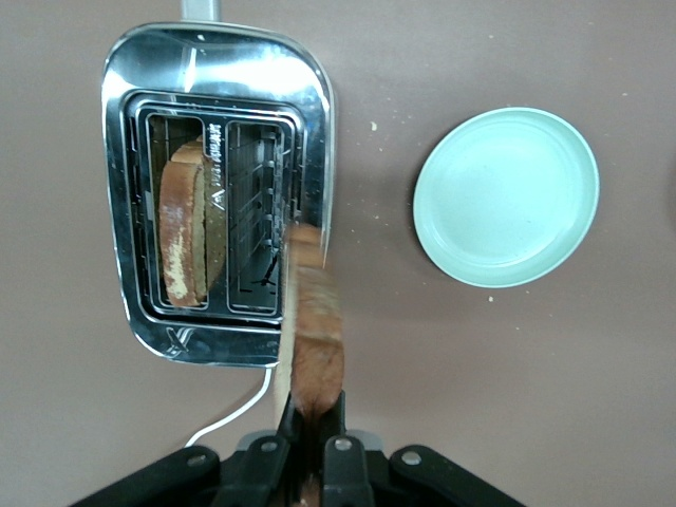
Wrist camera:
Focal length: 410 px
Tell me how far into the scene the slice at (315, 329) sits, measured from the camera. Measure in inches. Tell me briefly. Answer: The slice at (315, 329) appears at a camera distance of 5 in.
Pixel (323, 376) and pixel (449, 191): which is further from the camera? Tell me briefly. Answer: Between pixel (449, 191) and pixel (323, 376), the one that lies farther from the camera is pixel (449, 191).
Pixel (201, 73) vs pixel (19, 393): is the first one nearer the camera? Yes or no? Answer: Yes.
From this vantage point, how far off is pixel (648, 479) (inches)? Tell me briefly. Answer: Pixel (648, 479) sits 24 in from the camera.
Which sits in front relative to the camera, pixel (636, 19) or pixel (113, 187)? Tell me briefly. Answer: Of pixel (636, 19) and pixel (113, 187), the one in front from the camera's view is pixel (113, 187).
Taking depth into account, what's the distance between pixel (648, 479) and the slice at (315, 329) (inches)? Tell me briefly. Answer: Taking depth into account, pixel (648, 479) and the slice at (315, 329) are 29 in apart.
Estimate the true distance between pixel (19, 393) and pixel (636, 19). Measure in inches. Tell me briefly. Answer: The Euclidean distance from pixel (19, 393) to pixel (636, 19) measures 34 in.
